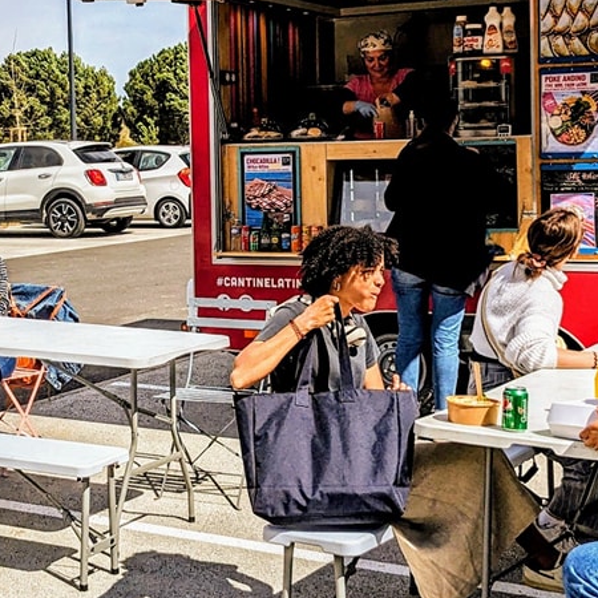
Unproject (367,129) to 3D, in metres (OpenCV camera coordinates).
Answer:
(0.43, -1.07, 8.28)

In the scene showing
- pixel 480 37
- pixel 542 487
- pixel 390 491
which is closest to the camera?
pixel 390 491

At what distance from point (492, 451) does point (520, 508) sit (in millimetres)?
222

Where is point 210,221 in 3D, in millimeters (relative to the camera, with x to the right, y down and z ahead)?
(-510, -448, 7562)

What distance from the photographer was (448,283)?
670cm

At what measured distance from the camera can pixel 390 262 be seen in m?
4.38

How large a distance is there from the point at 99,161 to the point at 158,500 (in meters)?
14.9

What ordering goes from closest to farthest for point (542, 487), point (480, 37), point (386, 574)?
point (386, 574)
point (542, 487)
point (480, 37)

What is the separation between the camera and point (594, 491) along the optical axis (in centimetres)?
464

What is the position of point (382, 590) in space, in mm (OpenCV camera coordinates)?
(301, 1062, 4916)

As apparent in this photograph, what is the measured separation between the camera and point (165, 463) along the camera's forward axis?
19.5 feet

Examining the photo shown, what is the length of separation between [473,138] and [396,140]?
48 centimetres

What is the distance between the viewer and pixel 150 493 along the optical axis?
621 centimetres

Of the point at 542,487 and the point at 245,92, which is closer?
the point at 542,487

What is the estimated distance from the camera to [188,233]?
20672mm

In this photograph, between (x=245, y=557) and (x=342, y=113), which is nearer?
(x=245, y=557)

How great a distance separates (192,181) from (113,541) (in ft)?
10.3

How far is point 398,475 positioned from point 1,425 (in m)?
4.00

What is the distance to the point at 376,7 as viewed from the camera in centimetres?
883

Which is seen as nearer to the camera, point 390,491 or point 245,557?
point 390,491

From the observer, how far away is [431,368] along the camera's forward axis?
22.7ft

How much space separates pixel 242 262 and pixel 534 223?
99.4 inches

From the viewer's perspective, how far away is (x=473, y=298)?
22.5ft
